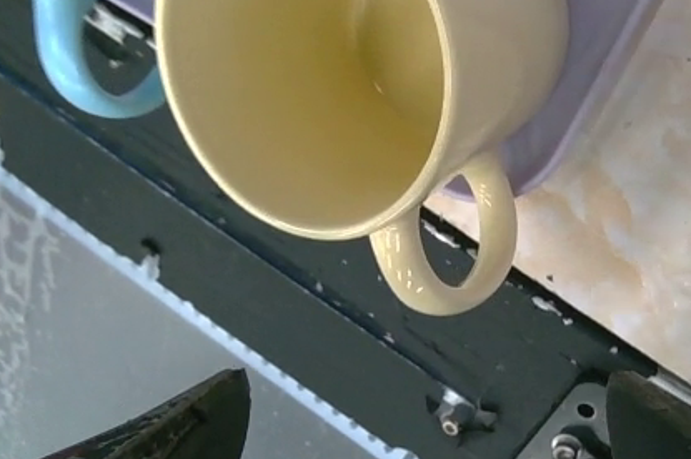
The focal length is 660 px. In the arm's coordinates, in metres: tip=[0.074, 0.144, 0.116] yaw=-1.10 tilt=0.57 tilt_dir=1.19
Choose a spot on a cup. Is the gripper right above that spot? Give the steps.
Cup: pixel (362, 34)
Spot straight below the gripper: (510, 261)
Offset right in the image ≈ -0.066 m
Offset up in the image ≈ 0.060 m
Image right, in the arm's axes = (cos(yaw), sin(yaw)) = (cos(-1.10), sin(-1.10)) = (0.454, -0.891)
Image up, in the arm's axes = (-sin(yaw), cos(yaw)) = (0.891, 0.454)
Move = offset right × image right + offset up × image up = -0.066 × (0.454, -0.891) + 0.060 × (0.891, 0.454) = (0.023, 0.086) m
Goal = tip + move = (0.074, 0.144) + (0.023, 0.086) = (0.097, 0.230) m
Length of the move = √(0.023² + 0.086²) = 0.089 m
Lined up (within 0.02 m)? 0.089 ≥ 0.02, so no
